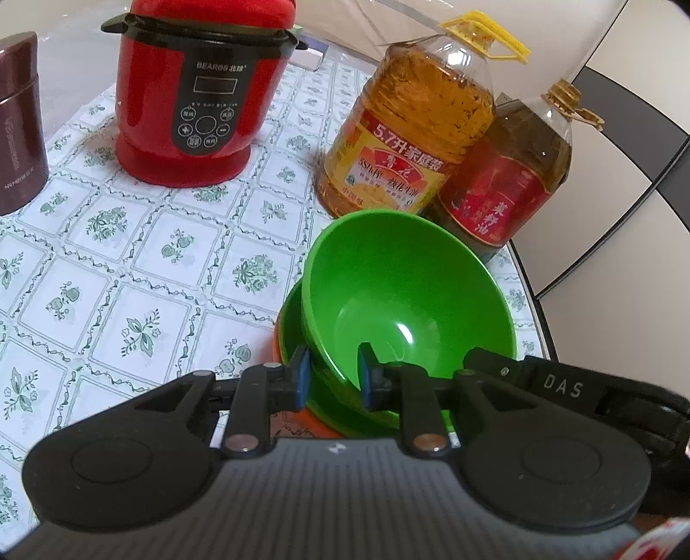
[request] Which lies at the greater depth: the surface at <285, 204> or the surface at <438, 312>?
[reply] The surface at <285, 204>.
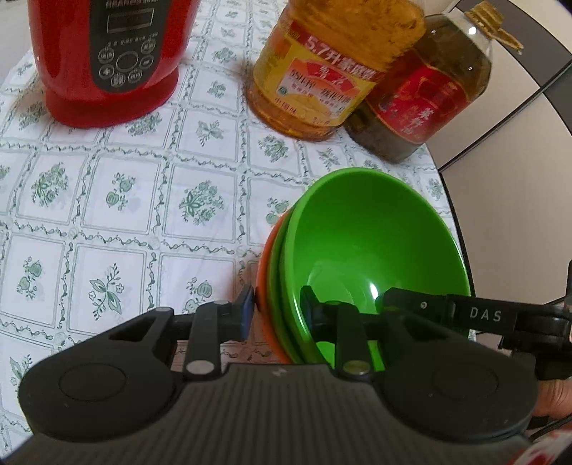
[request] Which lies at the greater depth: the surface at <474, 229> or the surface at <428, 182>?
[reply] The surface at <474, 229>.
